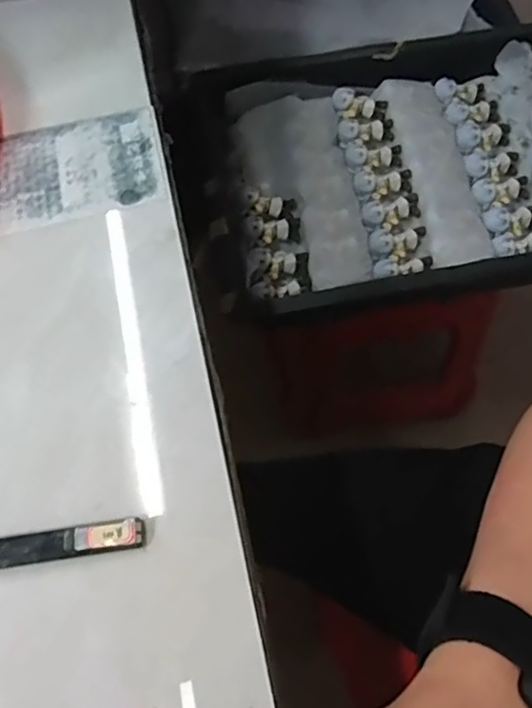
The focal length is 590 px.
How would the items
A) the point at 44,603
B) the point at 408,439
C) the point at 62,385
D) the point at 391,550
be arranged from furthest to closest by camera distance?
the point at 408,439 > the point at 391,550 > the point at 62,385 > the point at 44,603

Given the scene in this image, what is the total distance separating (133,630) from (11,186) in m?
0.280

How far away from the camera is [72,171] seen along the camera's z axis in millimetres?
397

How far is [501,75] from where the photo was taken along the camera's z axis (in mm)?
663

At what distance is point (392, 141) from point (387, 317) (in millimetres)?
205

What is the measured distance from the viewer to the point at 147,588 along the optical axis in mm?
305

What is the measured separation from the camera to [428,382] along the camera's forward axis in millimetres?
963

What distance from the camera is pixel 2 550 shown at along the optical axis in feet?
1.023

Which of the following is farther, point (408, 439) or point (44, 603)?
point (408, 439)

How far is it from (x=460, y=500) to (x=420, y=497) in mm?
36

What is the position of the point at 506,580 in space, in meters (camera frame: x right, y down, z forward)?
(0.098, 0.091, 0.236)

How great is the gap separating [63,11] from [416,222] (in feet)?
1.237

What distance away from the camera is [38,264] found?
0.377 m

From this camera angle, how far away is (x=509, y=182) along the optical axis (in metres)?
0.604

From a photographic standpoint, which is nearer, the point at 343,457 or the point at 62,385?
the point at 62,385

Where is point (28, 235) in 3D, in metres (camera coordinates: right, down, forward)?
(-0.148, -0.076, 0.384)

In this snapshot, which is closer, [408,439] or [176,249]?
[176,249]

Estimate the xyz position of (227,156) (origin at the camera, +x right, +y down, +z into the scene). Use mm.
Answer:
(-42, -228, 673)

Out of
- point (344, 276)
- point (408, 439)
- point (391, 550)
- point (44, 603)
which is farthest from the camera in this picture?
point (408, 439)

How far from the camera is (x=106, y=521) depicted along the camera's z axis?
315 millimetres

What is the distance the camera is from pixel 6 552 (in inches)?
12.26

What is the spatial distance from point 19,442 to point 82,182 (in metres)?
0.170

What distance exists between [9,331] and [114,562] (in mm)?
150
